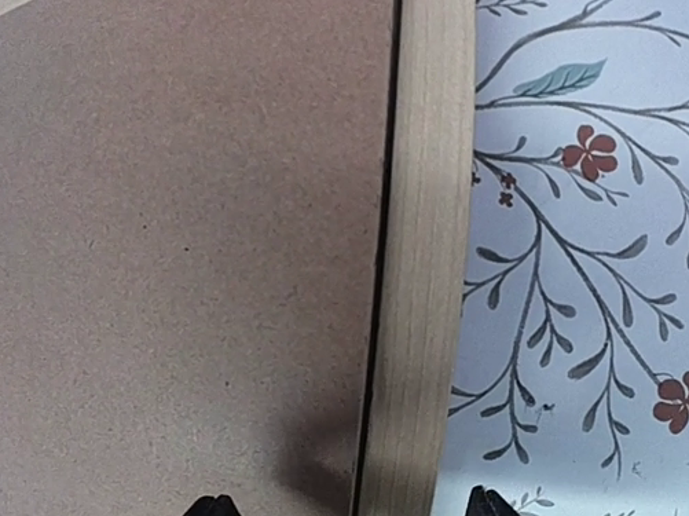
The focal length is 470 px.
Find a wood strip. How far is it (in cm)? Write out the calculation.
Pixel: (428, 212)
Edges: (383, 278), (461, 285)
Size in pixels = √((461 − 383)² + (285 − 278)²) = 78 px
Physical size ≈ 1.8 cm
Distance from the camera = focal length × physical size ÷ size in pixels = 470 × 1.8 ÷ 78 = 10.8 cm
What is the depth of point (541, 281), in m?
0.118
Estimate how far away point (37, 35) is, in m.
0.143
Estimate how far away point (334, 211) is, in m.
0.113
